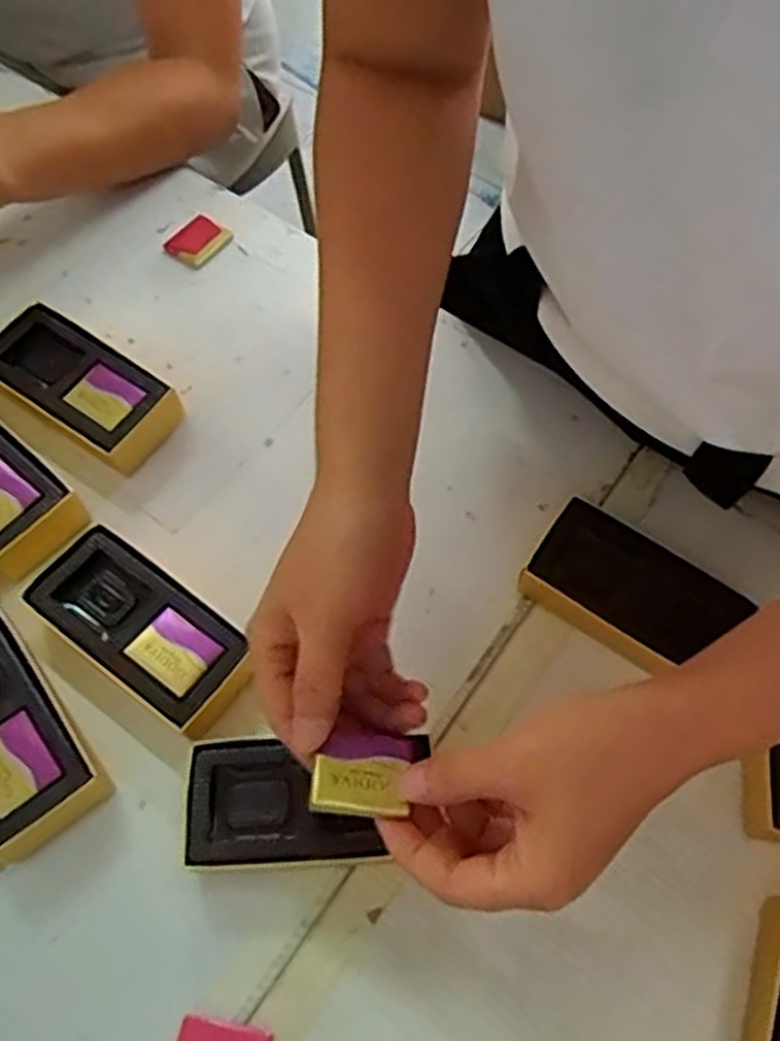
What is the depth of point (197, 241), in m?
0.553
